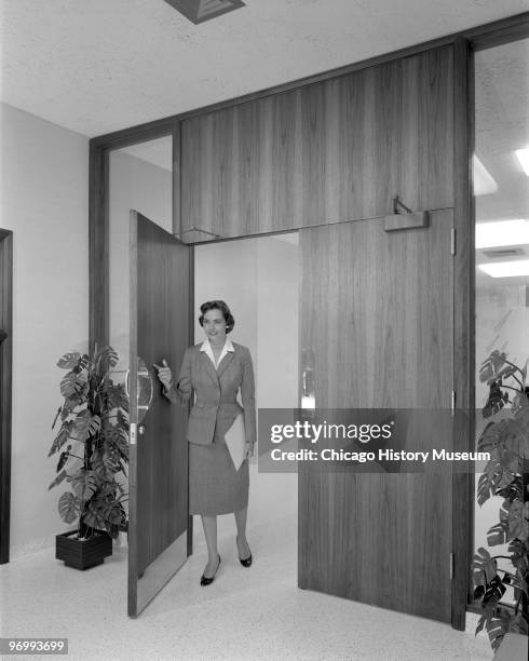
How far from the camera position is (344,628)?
2.73 metres

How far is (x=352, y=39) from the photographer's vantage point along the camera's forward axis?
2.83 m

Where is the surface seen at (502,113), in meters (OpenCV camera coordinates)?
(1.13, -1.03, 2.73)

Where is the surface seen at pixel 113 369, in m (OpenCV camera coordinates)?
(-1.07, 0.28, 4.06)

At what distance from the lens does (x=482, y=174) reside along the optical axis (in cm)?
276

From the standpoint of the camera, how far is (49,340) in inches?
152

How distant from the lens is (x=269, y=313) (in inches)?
241

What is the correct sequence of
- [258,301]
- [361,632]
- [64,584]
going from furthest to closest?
[258,301]
[64,584]
[361,632]

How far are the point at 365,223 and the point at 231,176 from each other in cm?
94

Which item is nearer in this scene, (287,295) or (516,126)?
(516,126)

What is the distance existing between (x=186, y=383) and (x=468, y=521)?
1688mm

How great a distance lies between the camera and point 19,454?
3635mm

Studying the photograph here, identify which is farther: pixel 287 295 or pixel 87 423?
pixel 287 295

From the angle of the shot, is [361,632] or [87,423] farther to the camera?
[87,423]

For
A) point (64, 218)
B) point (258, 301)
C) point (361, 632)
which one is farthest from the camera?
point (258, 301)

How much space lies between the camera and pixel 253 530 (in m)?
4.16

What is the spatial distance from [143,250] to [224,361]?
827 millimetres

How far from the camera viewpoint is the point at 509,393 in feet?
8.58

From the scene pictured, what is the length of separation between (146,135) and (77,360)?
1.60m

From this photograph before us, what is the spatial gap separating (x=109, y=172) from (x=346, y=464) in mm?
2697

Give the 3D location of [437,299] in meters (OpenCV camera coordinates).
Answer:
(0.85, -0.15, 2.82)

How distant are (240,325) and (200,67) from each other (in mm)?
2788

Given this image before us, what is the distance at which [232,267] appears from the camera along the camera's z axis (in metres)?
5.19
